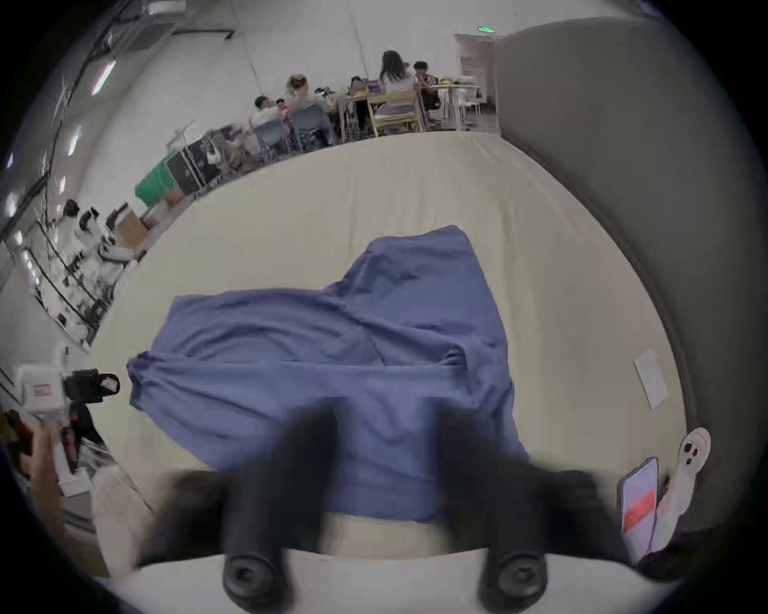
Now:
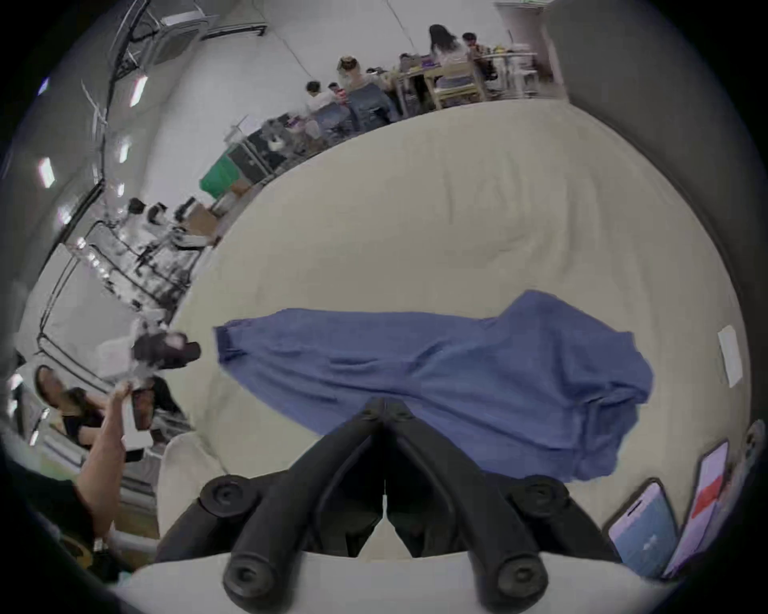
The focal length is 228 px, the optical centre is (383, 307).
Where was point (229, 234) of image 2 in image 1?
[153, 249]
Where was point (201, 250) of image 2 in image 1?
[125, 263]
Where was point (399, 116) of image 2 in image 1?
[337, 139]
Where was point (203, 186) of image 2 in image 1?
[137, 192]
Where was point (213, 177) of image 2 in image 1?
[149, 183]
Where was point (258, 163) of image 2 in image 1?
[194, 174]
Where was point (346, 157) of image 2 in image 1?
[270, 181]
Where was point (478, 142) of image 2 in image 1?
[395, 175]
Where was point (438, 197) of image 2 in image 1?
[342, 232]
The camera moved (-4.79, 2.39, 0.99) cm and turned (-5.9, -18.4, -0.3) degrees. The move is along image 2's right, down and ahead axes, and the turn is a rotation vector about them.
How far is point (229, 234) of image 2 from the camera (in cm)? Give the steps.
Same point in image 1: (153, 249)
Lens distortion: too large to triangulate
Depth: about 111.0 cm
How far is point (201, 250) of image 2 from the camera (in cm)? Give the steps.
Same point in image 1: (125, 263)
Lens distortion: too large to triangulate
Depth: about 217.4 cm
